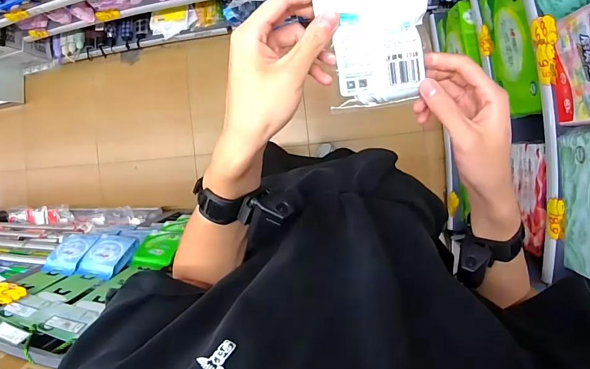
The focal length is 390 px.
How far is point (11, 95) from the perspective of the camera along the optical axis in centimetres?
159.3

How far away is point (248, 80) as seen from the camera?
30.0cm

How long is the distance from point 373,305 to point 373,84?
19.2cm

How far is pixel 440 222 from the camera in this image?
0.624 metres

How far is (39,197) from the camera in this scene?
1623 mm

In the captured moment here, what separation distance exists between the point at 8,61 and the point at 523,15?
2098mm

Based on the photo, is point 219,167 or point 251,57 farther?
point 219,167

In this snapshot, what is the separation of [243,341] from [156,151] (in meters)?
1.486

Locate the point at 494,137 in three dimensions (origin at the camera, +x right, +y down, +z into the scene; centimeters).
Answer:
(17.6, -3.4, 30.4)

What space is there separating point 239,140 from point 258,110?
30mm

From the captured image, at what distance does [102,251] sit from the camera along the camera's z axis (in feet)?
2.448

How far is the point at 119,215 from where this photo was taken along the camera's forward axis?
1524mm

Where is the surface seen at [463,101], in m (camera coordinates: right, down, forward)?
(0.164, -0.073, 0.340)

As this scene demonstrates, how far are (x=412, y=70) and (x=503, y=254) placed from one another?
0.223 m

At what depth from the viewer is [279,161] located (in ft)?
2.469

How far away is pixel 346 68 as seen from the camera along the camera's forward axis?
317 millimetres

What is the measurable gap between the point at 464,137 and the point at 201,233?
0.272 metres

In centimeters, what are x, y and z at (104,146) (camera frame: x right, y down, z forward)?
(-89.6, -16.5, 167.4)

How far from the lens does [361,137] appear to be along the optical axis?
1704 millimetres
